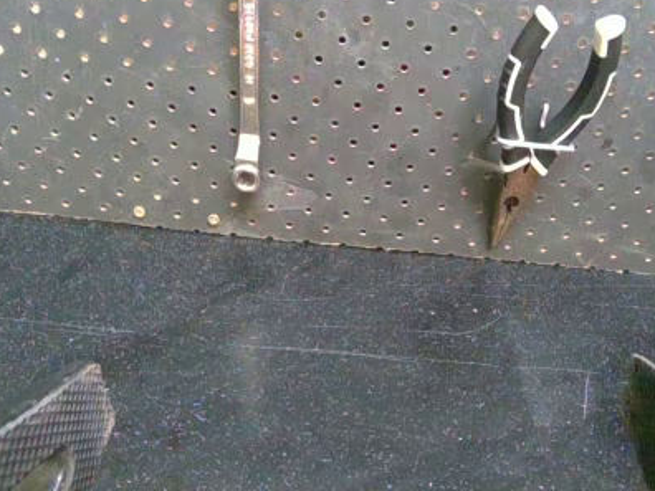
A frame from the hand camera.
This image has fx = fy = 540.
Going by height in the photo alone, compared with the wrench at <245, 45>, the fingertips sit lower.
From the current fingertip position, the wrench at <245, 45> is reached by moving 78 mm to the left, 14 mm up and 238 mm forward.
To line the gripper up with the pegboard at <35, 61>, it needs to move 211 mm to the left.
